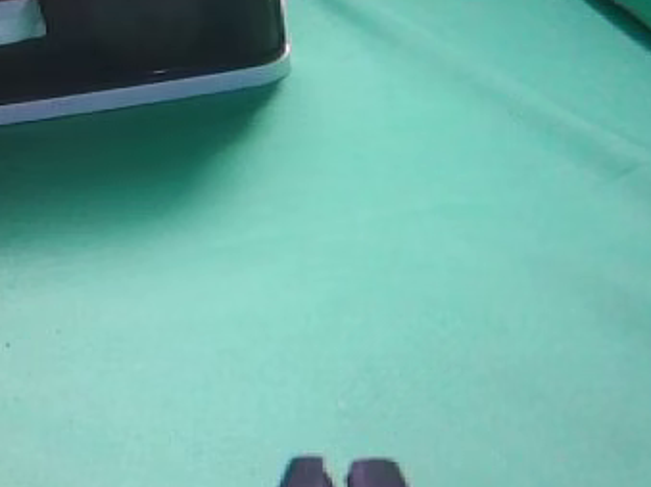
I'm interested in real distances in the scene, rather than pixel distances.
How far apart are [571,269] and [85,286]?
192 millimetres

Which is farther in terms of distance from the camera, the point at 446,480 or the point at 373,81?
the point at 373,81

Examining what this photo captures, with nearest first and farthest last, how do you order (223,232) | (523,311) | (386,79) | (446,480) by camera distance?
1. (446,480)
2. (523,311)
3. (223,232)
4. (386,79)

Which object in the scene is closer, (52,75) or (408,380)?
(408,380)

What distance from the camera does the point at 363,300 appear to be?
0.35 meters

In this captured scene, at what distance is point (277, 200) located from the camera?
0.41 m

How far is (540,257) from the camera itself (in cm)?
35.9

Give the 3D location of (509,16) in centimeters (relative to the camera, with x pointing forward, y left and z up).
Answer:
(51.4, -10.1, 12.4)

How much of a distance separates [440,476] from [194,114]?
0.26 meters

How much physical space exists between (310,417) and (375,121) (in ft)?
0.59

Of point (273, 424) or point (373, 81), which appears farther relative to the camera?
point (373, 81)

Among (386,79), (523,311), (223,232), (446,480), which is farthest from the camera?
(386,79)

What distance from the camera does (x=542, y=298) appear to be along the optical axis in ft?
1.12

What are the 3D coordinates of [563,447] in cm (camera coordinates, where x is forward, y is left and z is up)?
(29.0, -7.4, -6.3)

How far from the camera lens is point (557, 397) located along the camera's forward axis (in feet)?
1.00

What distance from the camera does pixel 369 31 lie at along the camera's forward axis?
0.52 m

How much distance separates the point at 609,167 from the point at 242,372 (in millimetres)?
180

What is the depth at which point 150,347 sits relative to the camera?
34.9cm

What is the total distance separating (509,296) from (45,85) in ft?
0.89

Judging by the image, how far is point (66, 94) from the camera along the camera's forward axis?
48.8 centimetres

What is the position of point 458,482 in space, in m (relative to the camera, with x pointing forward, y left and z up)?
(0.285, -0.040, -0.073)

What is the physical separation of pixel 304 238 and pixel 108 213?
94 mm

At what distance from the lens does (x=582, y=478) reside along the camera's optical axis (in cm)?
28.1
